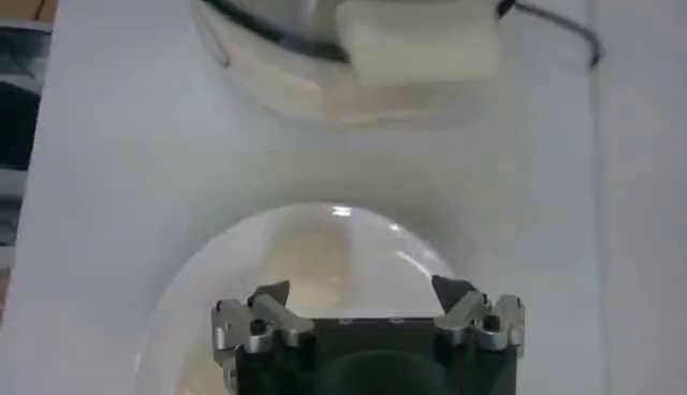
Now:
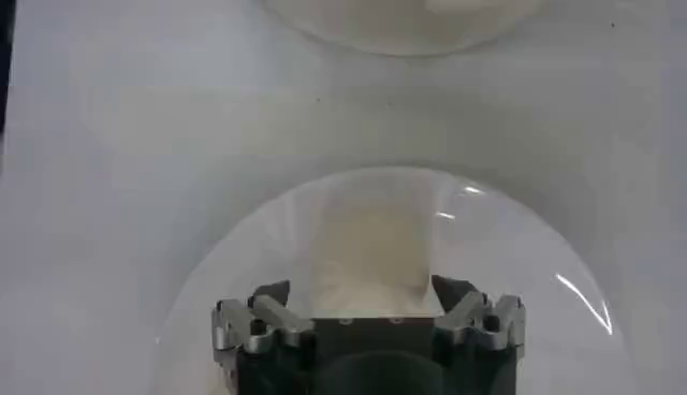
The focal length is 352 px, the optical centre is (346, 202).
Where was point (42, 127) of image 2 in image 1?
[61, 166]
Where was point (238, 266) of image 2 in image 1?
[211, 271]
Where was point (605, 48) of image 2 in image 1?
[474, 124]
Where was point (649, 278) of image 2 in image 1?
[502, 282]
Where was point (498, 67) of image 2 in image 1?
[401, 133]
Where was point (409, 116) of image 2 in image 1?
[338, 166]
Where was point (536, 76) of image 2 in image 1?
[427, 141]
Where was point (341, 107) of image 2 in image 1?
[290, 159]
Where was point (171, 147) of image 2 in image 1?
[162, 184]
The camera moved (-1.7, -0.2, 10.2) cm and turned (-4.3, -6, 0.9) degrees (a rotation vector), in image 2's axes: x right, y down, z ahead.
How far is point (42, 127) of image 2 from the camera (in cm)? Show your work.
In image 1: (61, 166)
Lens distortion: small
Without the rotation = (61, 166) rotated by (4.3, 6, -0.9) degrees = (114, 147)
Shift in x = 114 − 42 = 72 px
Pixels from centre = 114 − 346 = -232 px
Depth = (focal length × move right − pixels from centre × move ahead) ÷ shift = (352 × (-1.7) − (-232) × 10.2) ÷ 72 = (-598.4 − (-2366.4)) ÷ 72 = 1768 ÷ 72 = 24.6 cm
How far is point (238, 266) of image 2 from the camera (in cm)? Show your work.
In image 1: (211, 271)
Lens distortion: small
Without the rotation = (211, 271) rotated by (4.3, 6, -0.9) degrees = (254, 244)
Shift in y = 244 − 266 = -22 px
Pixels from centre = 244 − 202 = 42 px
Depth = (focal length × move down − pixels from centre × move ahead) ÷ shift = (352 × (-0.2) − 42 × 10.2) ÷ (-22) = (-70.4 − 428.4) ÷ (-22) = -498.8 ÷ (-22) = 22.7 cm
